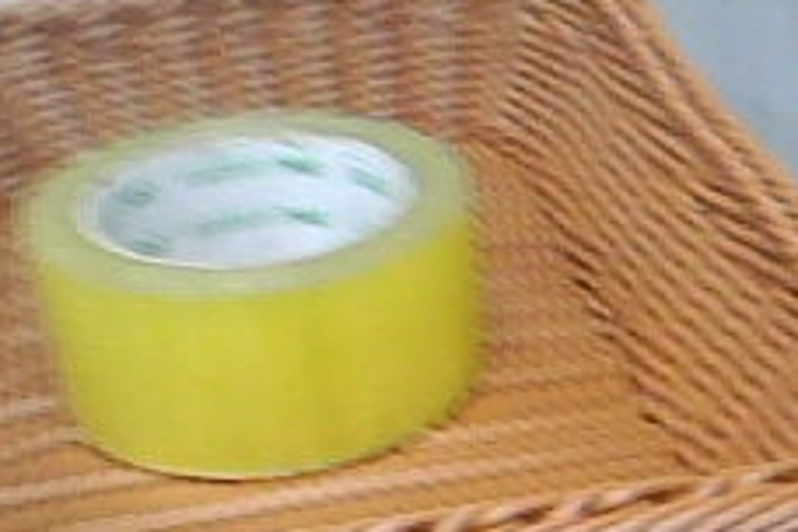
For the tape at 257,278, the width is 103 mm.
